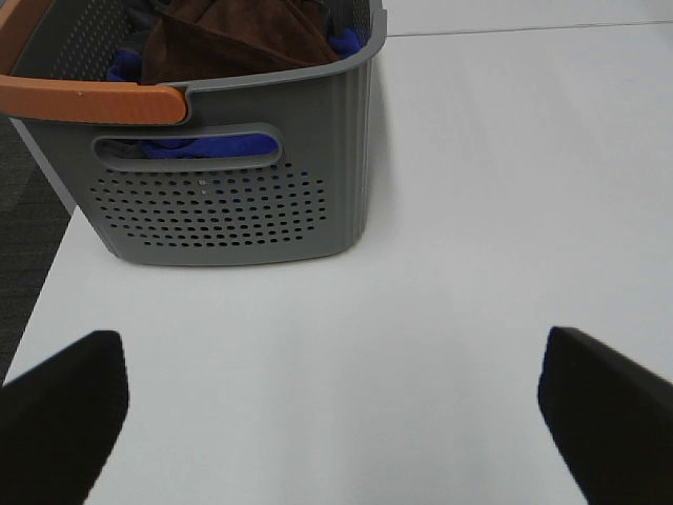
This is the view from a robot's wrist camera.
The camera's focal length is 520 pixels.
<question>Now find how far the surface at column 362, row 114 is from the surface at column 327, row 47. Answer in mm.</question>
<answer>~205 mm.</answer>
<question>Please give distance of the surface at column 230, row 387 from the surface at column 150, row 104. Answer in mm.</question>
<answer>~206 mm.</answer>
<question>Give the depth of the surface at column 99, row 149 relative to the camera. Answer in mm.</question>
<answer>~343 mm.</answer>
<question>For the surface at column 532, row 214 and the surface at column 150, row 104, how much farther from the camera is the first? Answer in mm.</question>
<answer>~178 mm.</answer>
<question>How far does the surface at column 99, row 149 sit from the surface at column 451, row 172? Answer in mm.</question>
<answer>~325 mm.</answer>
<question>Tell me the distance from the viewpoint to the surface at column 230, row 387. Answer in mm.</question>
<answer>~380 mm.</answer>
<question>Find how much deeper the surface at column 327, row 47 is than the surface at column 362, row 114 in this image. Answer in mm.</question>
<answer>~175 mm.</answer>
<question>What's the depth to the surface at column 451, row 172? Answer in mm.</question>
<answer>~521 mm.</answer>
